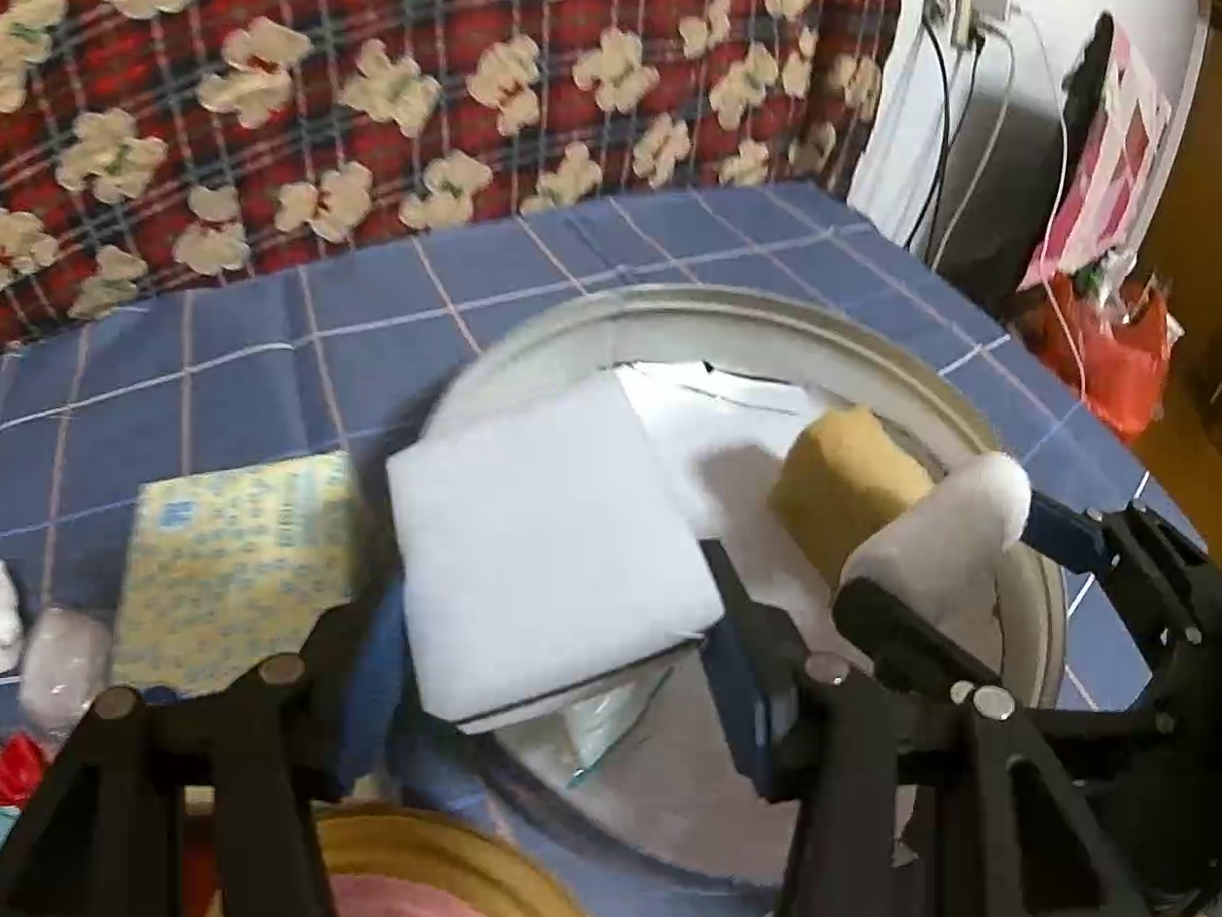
Comparing how far the blue checked cloth and the white sponge block seen at x=552, y=553 are from the camera, the nearer is the white sponge block.
The segment joining the yellow tissue pack seen at x=239, y=557 and the white sponge block seen at x=552, y=553 has a length of 13.2 cm.
The breadth of the white sponge block seen at x=552, y=553 is about 5.2 cm.
